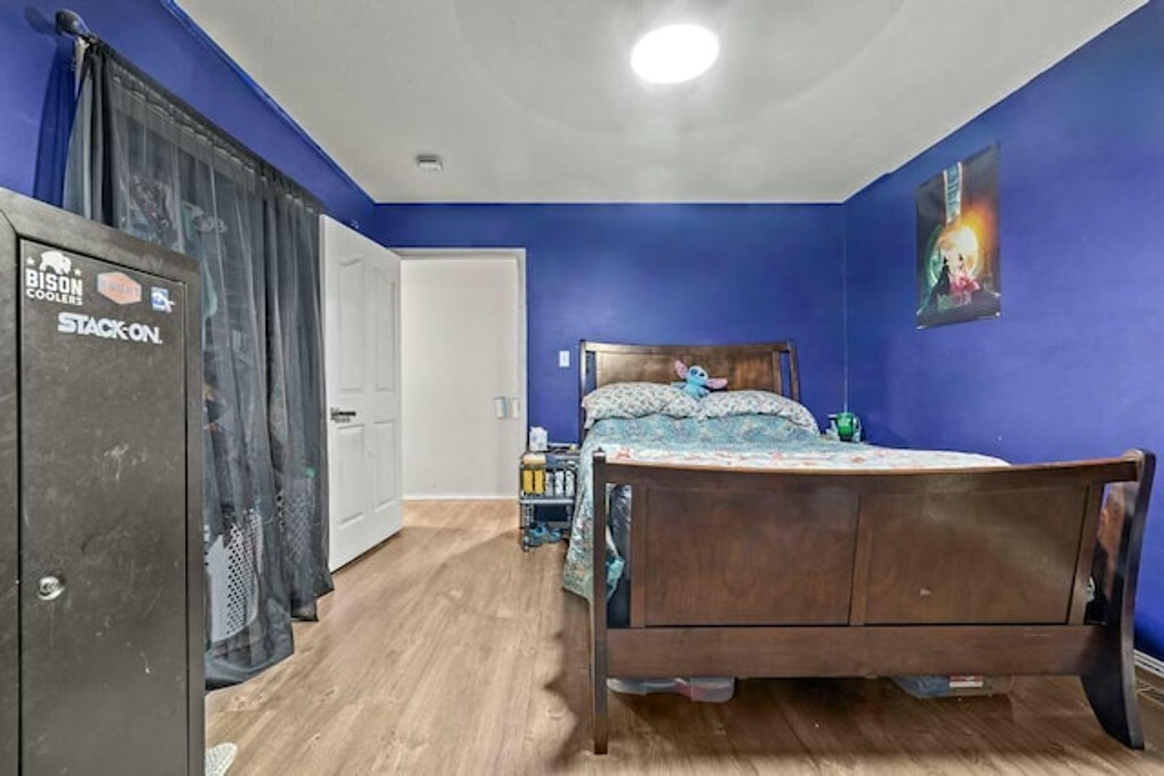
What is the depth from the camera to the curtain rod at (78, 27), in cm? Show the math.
Opposite edges: (55, 24), (97, 37)
True size across the view ≈ 12.3 cm
Size in the image = √((97 - 55)² + (37 - 24)²) = 44 px
Focal length ≈ 500 px
Distance from the camera = focal length × true size / size in the image = 500 × 12.3 / 44 = 139.8 cm
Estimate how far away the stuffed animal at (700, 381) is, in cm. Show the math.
Opposite edges: (674, 363), (725, 389)
True size across the view ≈ 39.0 cm
Size in the image = √((725 - 674)² + (389 - 363)²) = 57 px
Distance from the camera = focal length × true size / size in the image = 500 × 39.0 / 57 = 342.1 cm
